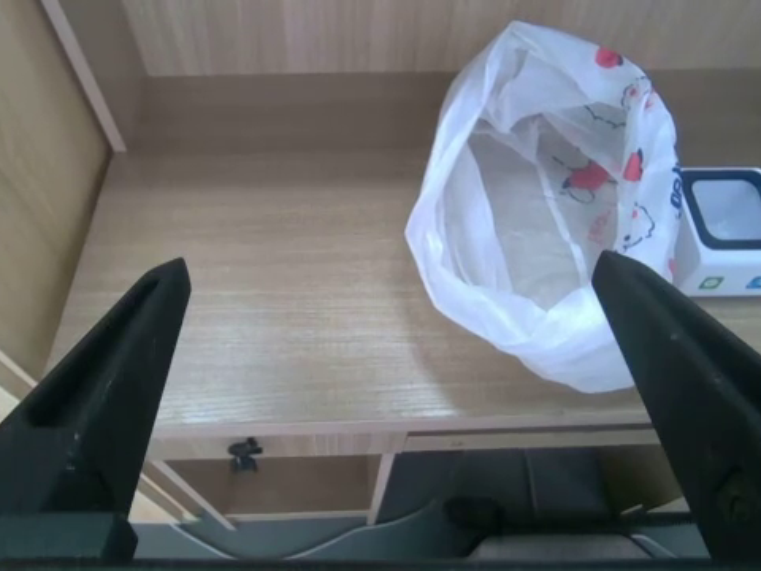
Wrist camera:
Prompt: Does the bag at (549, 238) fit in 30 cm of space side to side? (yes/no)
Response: yes

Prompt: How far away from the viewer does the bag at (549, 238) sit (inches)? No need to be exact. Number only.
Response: 21

